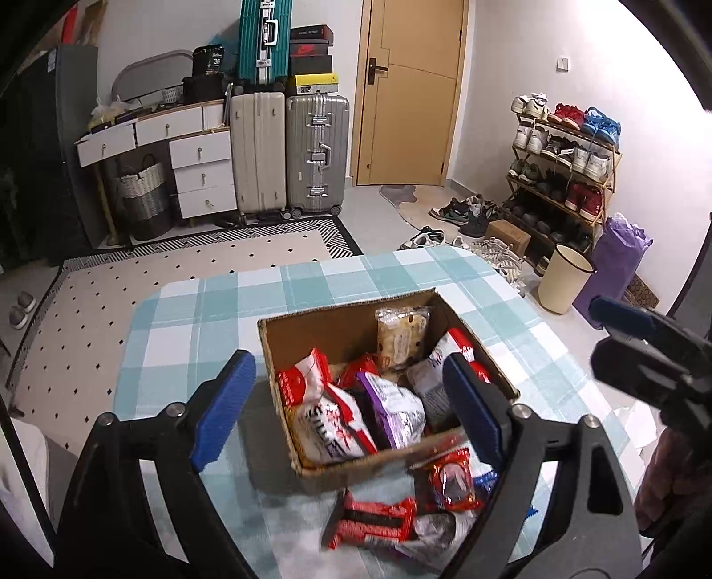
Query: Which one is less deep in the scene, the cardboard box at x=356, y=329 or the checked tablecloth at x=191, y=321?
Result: The cardboard box
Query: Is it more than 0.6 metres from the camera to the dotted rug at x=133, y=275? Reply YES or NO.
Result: YES
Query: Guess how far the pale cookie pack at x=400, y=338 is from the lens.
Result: 36.2 centimetres
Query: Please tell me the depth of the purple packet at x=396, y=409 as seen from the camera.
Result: 26.7 centimetres
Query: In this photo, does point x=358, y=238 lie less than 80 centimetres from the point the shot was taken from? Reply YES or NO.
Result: NO
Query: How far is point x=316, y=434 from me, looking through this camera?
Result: 25.2 centimetres
